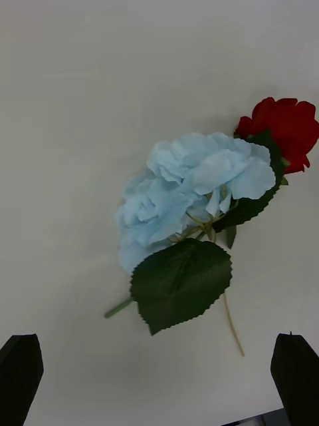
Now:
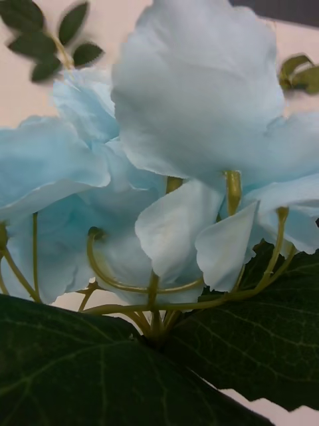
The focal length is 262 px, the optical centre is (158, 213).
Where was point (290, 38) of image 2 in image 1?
out of view
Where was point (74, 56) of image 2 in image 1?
out of view
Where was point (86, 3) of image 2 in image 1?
out of view
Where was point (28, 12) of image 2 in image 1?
out of view
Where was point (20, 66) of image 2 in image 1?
out of view
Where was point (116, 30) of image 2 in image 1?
out of view
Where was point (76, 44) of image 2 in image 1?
out of view
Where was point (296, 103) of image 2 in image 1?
out of view
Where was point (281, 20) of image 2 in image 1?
out of view
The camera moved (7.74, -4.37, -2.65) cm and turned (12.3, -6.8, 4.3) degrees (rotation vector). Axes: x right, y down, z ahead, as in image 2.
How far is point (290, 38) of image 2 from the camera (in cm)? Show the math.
Match in image 1: out of view, so can't triangulate
Depth by eye ~ 41.3 cm
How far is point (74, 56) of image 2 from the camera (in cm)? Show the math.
Match in image 1: out of view, so can't triangulate
Depth by eye ~ 32.9 cm
